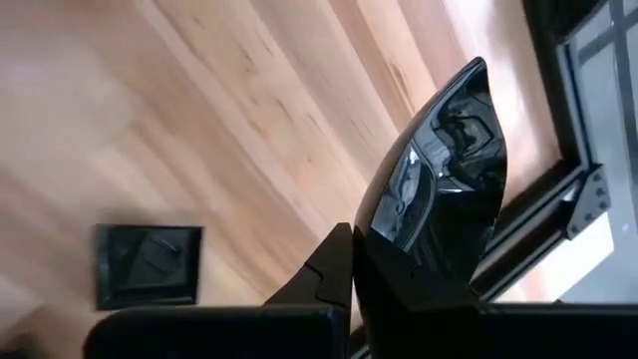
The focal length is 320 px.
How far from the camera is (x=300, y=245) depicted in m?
0.263

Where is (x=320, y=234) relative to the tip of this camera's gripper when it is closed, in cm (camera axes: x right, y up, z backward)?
(-1.3, -2.5, -15.7)

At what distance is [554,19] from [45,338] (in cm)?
42.7

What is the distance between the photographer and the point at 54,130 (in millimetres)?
183

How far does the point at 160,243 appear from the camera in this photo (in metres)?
0.219

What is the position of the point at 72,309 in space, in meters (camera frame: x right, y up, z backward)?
(-0.171, -0.087, -0.218)

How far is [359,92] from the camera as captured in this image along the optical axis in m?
0.235

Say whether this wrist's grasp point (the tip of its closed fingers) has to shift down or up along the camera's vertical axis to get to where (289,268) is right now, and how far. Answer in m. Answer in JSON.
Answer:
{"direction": "down", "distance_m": 0.054}

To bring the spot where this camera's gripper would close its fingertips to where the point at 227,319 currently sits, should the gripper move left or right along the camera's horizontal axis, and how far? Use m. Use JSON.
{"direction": "left", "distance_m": 0.021}

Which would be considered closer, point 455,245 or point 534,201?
point 455,245

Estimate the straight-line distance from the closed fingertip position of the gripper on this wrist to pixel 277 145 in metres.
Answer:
0.135

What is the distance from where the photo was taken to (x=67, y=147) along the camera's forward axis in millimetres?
188

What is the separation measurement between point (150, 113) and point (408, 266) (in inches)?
7.34

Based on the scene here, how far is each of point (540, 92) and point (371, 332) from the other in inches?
12.07

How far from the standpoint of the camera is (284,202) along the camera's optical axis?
246 millimetres

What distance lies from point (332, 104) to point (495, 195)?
130 mm

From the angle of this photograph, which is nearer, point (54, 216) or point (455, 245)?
point (455, 245)

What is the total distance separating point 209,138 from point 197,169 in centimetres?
2.3

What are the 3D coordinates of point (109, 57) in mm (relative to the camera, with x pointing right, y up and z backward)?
(-122, 70, -182)

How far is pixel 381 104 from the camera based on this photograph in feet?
0.800

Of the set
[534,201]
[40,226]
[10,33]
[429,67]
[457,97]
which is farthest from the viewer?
[534,201]

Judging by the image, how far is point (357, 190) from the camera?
0.264m

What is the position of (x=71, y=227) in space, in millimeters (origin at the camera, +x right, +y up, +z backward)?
(-159, -29, -202)

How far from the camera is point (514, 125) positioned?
0.964 feet

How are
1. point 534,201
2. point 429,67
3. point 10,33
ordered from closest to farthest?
point 10,33
point 429,67
point 534,201

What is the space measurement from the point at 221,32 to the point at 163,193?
110 mm

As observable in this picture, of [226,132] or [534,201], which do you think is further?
[534,201]
